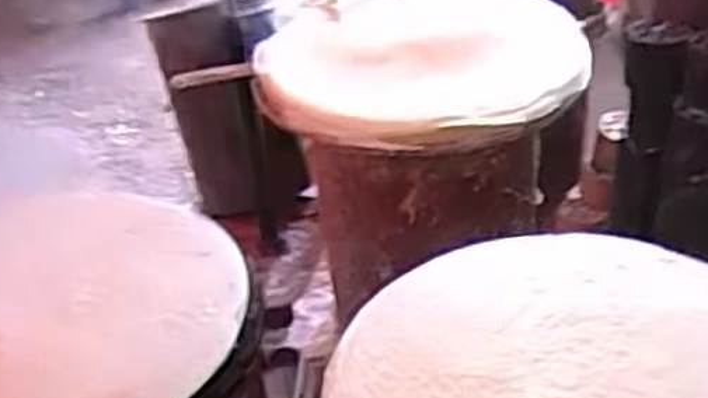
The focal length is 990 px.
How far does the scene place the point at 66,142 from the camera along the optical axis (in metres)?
2.793

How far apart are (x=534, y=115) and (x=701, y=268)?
0.893 feet

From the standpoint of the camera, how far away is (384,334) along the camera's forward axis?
818 millimetres

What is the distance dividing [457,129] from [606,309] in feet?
0.974

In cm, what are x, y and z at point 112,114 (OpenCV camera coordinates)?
(-66.6, -23.3, 283.5)

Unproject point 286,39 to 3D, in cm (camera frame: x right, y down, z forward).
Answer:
(-8.3, -20.2, 128.4)

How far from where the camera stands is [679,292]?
32.53 inches

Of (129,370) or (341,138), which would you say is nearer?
(129,370)

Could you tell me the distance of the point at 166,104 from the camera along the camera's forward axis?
269.9cm

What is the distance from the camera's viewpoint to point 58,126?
2.854 metres

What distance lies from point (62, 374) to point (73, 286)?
0.112 metres

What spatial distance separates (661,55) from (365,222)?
2.025 ft

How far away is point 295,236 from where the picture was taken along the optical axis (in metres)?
2.210

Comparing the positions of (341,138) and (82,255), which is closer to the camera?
(82,255)

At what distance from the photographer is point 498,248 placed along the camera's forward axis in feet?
2.986

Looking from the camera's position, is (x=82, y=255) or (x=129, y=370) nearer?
(x=129, y=370)

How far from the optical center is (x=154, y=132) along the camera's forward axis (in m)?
2.717

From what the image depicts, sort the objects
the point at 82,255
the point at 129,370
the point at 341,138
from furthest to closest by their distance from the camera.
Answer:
the point at 341,138 → the point at 82,255 → the point at 129,370

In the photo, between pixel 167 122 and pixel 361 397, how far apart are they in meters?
2.047

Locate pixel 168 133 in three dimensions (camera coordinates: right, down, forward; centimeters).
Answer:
(-48.7, -17.1, 269.5)

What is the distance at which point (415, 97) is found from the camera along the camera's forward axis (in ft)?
3.781

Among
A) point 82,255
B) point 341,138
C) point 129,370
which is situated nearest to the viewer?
point 129,370

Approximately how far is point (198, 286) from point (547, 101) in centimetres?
43.1
